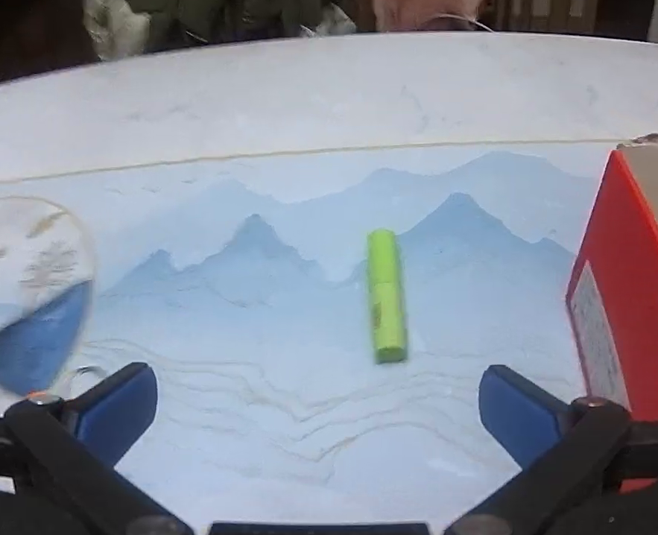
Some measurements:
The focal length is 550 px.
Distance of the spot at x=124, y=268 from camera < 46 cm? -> Yes
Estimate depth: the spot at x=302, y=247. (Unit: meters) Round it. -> 0.35 m
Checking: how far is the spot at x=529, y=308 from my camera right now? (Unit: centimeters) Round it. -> 30 cm
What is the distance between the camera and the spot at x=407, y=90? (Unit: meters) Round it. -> 0.45 m
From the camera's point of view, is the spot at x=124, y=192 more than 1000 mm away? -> No
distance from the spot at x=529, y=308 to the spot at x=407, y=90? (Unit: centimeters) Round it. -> 23 cm
